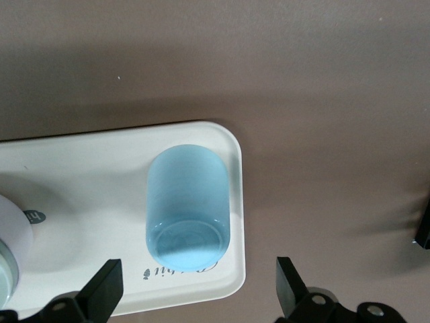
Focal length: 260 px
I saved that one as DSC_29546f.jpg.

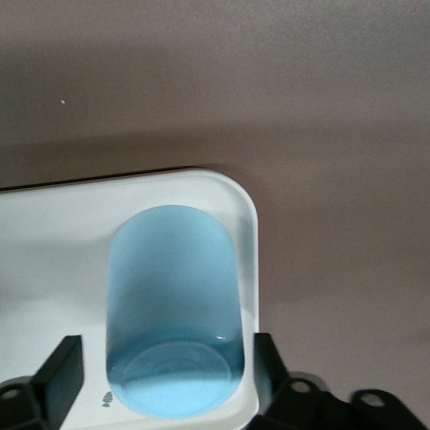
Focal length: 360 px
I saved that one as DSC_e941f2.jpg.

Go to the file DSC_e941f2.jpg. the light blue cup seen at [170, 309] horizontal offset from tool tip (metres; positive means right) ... +0.002
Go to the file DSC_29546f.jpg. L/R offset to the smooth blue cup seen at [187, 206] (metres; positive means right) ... -0.009
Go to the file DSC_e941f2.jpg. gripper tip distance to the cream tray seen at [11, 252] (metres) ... 0.108
